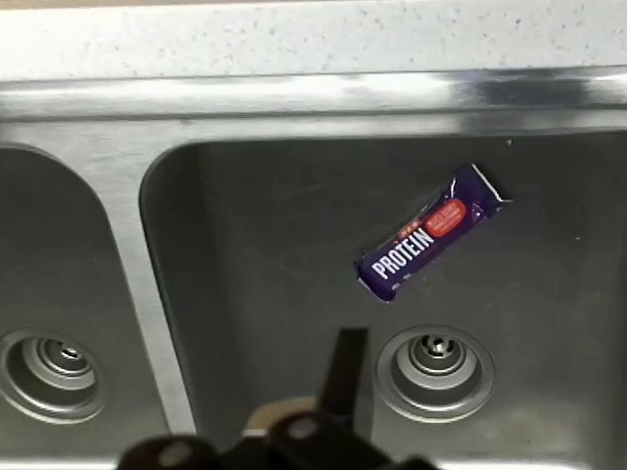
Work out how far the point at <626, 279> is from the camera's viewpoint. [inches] 22.4 inches
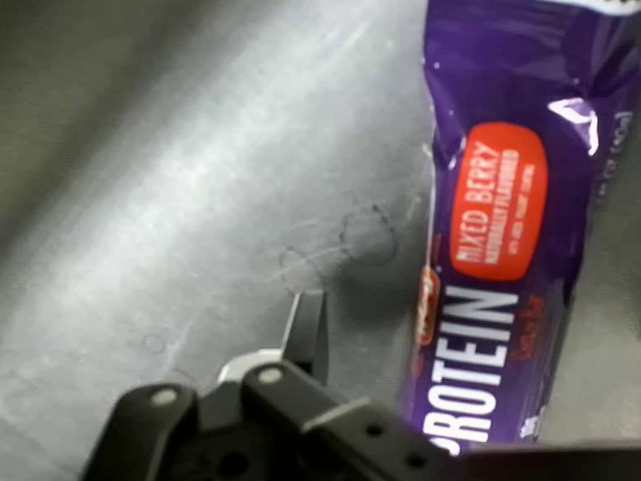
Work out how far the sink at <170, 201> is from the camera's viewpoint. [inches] 6.6 inches
